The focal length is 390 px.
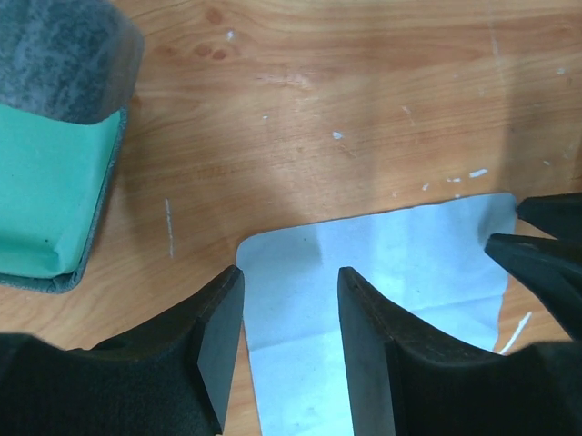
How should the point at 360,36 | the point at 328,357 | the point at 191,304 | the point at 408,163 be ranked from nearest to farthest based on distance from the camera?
the point at 191,304 < the point at 360,36 < the point at 408,163 < the point at 328,357

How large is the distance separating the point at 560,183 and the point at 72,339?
0.741ft

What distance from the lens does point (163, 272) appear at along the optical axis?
0.485 feet

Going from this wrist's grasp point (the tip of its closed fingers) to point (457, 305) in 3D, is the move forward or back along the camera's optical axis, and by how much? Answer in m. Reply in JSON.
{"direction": "forward", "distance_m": 0.047}

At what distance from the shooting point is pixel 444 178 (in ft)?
0.553

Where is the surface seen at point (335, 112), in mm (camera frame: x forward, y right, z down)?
(145, 16, -39)

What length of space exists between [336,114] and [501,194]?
9.2cm

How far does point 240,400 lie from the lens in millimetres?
180

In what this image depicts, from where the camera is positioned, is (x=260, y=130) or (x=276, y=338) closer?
(x=260, y=130)

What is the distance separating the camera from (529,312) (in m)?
0.215

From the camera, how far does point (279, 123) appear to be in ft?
0.462

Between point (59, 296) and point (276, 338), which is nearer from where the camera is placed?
point (59, 296)

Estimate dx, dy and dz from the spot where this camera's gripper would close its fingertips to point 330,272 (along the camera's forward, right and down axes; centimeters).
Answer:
(2.0, 1.7, 0.4)

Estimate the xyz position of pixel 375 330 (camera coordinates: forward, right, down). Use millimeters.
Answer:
(85, 18, 24)

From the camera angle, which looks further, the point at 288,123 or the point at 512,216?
the point at 512,216

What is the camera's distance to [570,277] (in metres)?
0.143

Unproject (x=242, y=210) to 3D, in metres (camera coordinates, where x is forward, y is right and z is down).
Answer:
(0.148, -0.018, -0.003)

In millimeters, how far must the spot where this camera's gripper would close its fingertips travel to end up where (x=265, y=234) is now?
17

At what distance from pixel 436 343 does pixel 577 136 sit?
16.2 centimetres

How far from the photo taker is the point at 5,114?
11.6cm

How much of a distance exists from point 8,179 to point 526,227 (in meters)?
0.217

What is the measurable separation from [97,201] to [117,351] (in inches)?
2.54

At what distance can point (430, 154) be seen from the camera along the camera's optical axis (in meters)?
0.163

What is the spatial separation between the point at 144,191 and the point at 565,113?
182 mm

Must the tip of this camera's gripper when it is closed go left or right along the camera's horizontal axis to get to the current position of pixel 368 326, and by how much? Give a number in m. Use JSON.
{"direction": "right", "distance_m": 0.018}

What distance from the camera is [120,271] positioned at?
0.469 ft

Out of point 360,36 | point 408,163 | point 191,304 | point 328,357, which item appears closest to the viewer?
point 191,304
